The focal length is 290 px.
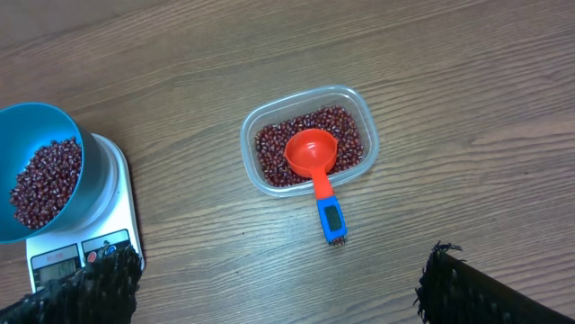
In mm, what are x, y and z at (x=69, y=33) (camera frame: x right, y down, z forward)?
(-383, -225, 514)

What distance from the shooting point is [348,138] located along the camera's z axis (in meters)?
0.380

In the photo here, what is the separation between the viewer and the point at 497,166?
386 millimetres

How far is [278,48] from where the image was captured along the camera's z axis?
0.465 metres

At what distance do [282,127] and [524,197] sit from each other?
0.327 metres

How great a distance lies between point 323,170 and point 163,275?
263 millimetres

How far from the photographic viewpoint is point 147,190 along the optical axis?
1.404 feet

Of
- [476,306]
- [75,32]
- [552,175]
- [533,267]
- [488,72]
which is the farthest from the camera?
[75,32]

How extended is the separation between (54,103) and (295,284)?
1.592 feet

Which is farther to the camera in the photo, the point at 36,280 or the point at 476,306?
the point at 36,280

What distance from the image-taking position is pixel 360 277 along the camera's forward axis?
0.371 m

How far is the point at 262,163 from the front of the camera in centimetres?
38.3

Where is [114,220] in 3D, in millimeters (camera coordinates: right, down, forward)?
(-234, 82, 398)

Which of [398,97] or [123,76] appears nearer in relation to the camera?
[398,97]

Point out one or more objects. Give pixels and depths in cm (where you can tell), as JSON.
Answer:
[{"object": "orange scoop", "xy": [311, 154], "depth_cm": 38.1}, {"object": "clear tub", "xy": [360, 107]}]

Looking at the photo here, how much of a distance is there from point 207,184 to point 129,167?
12.6 centimetres

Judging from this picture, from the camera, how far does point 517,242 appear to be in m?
0.362

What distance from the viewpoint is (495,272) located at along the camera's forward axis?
35.7cm
